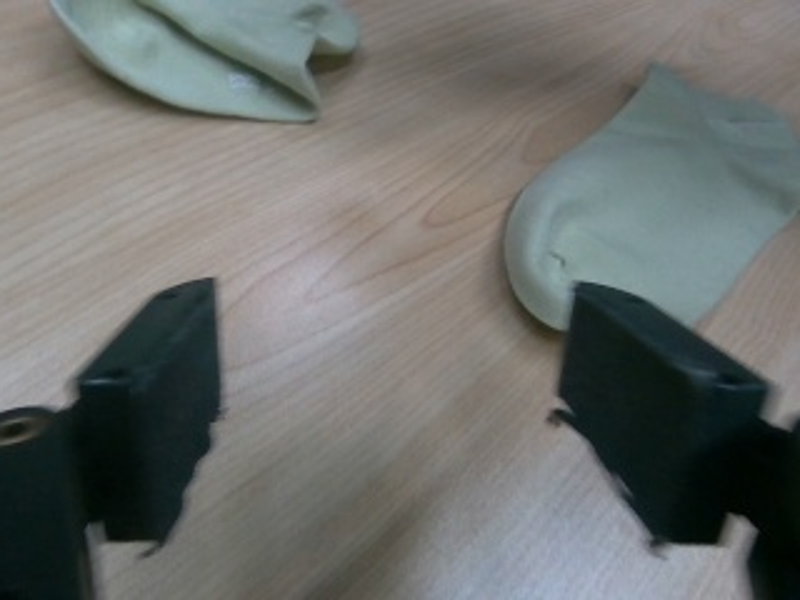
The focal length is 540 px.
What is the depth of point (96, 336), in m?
0.134
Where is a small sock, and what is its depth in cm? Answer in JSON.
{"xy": [648, 213], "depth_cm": 19.4}
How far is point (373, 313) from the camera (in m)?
0.152
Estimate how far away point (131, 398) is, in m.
0.065
